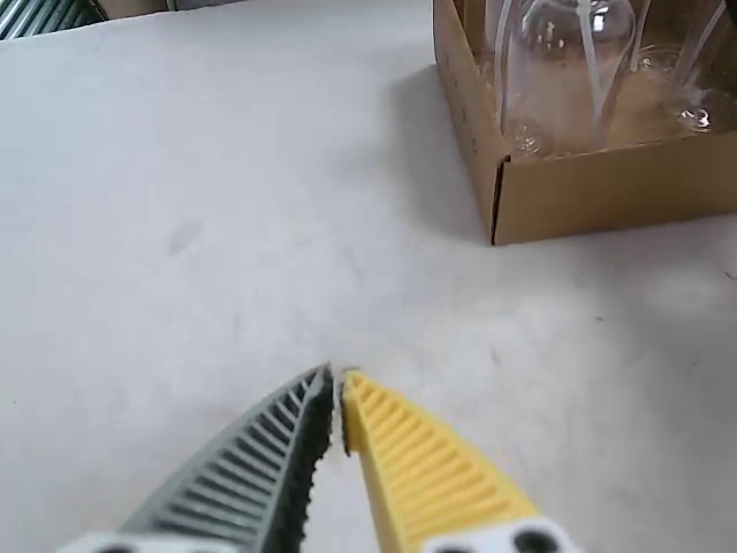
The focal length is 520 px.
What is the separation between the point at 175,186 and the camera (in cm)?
34.8

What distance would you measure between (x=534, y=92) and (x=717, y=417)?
0.649 ft

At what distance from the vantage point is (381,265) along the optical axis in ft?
0.96

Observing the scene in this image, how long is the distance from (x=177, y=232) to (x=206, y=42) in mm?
211

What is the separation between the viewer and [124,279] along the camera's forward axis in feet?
1.00

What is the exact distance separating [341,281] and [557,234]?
0.399 feet

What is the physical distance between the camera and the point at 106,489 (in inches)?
9.23

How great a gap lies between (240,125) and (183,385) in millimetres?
202

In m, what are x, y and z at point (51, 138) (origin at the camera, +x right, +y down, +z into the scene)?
(-0.238, -0.103, 0.389)

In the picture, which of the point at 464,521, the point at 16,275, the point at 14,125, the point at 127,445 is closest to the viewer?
the point at 464,521

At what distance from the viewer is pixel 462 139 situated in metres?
0.33

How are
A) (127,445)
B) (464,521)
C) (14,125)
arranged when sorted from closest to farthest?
(464,521), (127,445), (14,125)

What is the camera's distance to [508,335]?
260mm

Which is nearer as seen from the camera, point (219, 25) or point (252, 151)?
point (252, 151)

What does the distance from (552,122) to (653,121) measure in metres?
0.07

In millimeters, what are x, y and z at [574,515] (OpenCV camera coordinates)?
(81, 95, 207)

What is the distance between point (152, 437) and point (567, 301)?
0.21 metres

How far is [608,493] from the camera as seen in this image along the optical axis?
0.21 m

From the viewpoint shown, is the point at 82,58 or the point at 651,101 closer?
the point at 651,101

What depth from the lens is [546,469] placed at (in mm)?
220

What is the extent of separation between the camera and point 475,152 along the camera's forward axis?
0.29 metres

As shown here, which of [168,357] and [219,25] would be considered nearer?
[168,357]

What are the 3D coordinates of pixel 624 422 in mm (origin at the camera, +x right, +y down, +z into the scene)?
(112, 64, 230)
